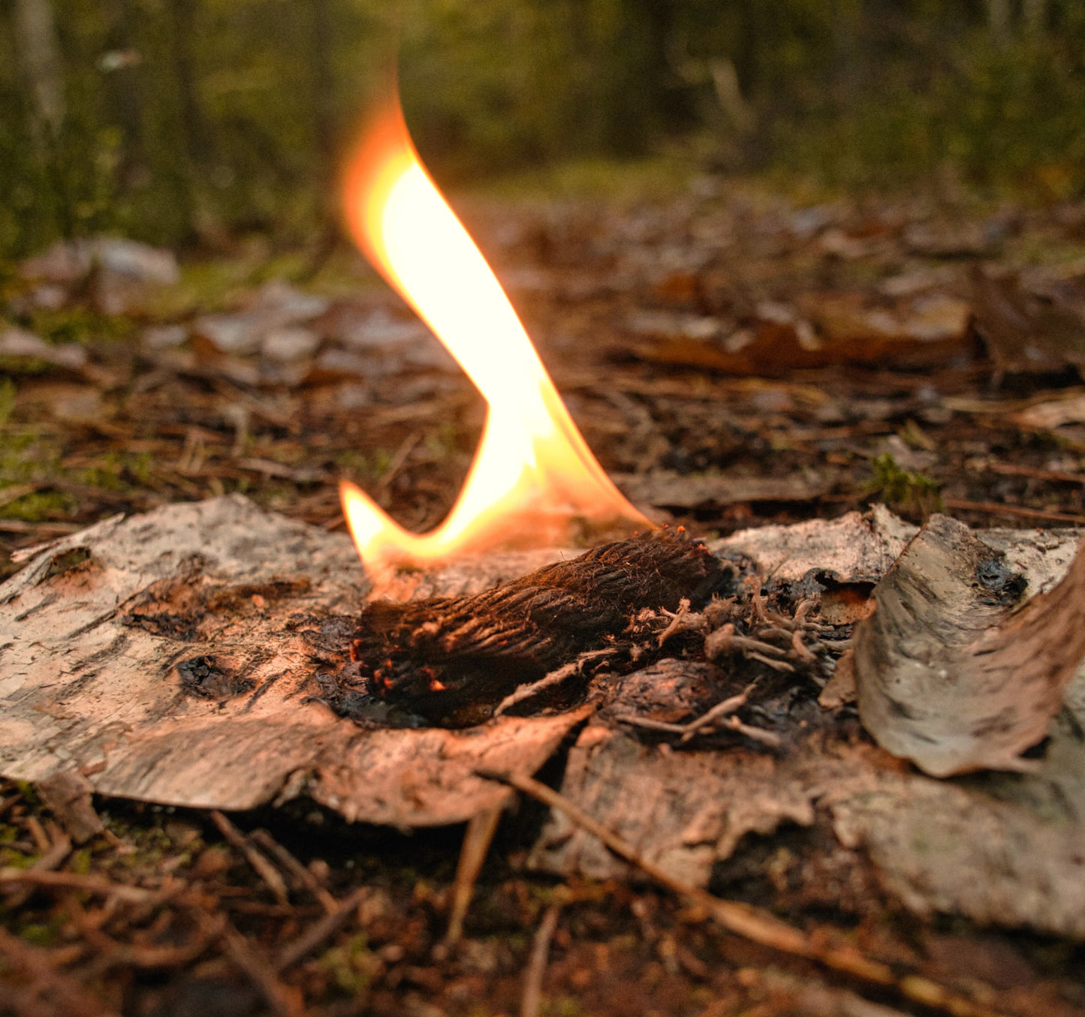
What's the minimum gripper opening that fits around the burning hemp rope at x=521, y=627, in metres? 0.014
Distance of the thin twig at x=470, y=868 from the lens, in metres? 0.130
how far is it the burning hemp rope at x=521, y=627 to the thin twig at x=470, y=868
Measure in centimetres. 3.7
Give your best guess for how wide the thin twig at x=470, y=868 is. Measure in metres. 0.003
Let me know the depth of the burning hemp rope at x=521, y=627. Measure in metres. 0.154
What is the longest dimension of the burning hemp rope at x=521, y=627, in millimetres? 58
